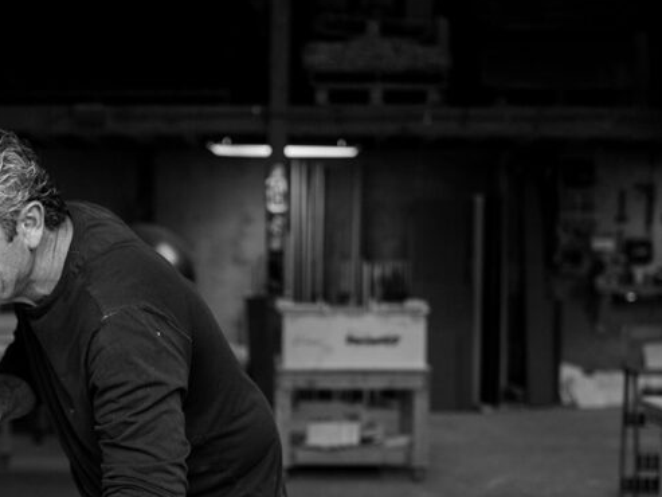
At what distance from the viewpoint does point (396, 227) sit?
10.6 m

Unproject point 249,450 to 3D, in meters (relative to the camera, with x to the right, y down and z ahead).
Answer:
(-0.16, 0.41, 2.01)

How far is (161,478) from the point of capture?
1.69 m

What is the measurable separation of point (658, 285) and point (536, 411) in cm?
176

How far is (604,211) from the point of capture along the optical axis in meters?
10.6

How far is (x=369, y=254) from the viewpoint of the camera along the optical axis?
1052 centimetres

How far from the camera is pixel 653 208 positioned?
1068cm

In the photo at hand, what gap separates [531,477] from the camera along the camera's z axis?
699cm

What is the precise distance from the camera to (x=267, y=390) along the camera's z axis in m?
7.56

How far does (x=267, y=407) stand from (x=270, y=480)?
6.1 inches

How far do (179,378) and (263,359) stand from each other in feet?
18.4

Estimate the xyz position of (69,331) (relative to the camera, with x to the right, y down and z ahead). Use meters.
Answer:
(-0.49, 0.15, 1.86)

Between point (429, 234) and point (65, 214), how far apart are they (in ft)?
28.3

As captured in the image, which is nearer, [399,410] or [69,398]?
[69,398]

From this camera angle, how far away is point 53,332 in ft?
6.20

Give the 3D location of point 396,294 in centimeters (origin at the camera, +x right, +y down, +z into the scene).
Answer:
(55, 39, 861)

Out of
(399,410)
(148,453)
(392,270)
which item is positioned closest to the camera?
(148,453)

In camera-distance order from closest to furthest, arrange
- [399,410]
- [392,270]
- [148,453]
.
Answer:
[148,453]
[399,410]
[392,270]

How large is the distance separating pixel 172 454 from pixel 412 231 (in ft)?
29.0

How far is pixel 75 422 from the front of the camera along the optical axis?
6.33ft

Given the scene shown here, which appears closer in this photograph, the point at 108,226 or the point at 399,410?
the point at 108,226

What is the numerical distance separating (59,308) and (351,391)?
7.20 meters

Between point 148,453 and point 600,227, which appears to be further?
point 600,227
